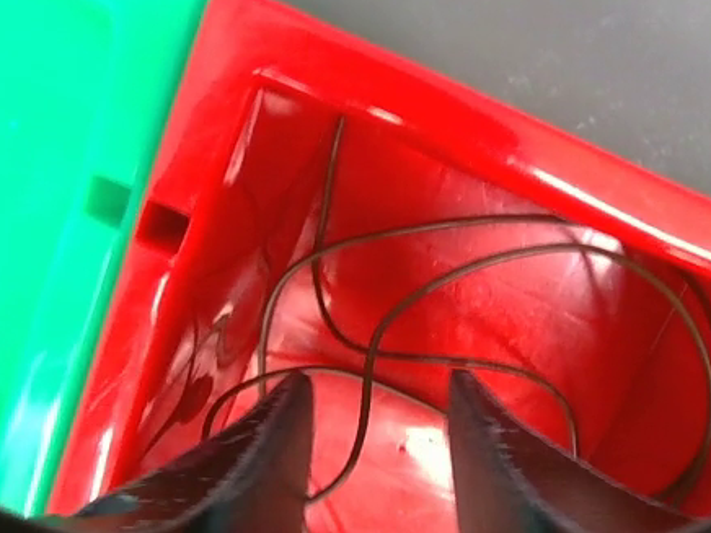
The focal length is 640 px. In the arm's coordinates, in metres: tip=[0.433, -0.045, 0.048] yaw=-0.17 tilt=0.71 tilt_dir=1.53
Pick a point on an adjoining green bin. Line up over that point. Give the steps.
Adjoining green bin: pixel (35, 31)
Going straight down, the gripper lands at: (392, 353)
Offset right in the picture ≈ -0.091 m
Offset up in the picture ≈ 0.084 m
Picture right, in the arm's axes = (cos(yaw), sin(yaw)) = (cos(-0.17), sin(-0.17)) = (0.986, -0.169)
Picture up, in the arm's axes = (-sin(yaw), cos(yaw)) = (0.169, 0.986)
Move = offset right · picture right + offset up · picture up = -0.091 · (0.986, -0.169) + 0.084 · (0.169, 0.986) = (-0.076, 0.098) m
New position = tip + move = (0.433, -0.045) + (-0.076, 0.098) = (0.357, 0.053) m
Distance to move = √((-0.076)² + 0.098²) = 0.124 m
Lined up to begin with (within 0.02 m)? 0.124 ≥ 0.02, so no
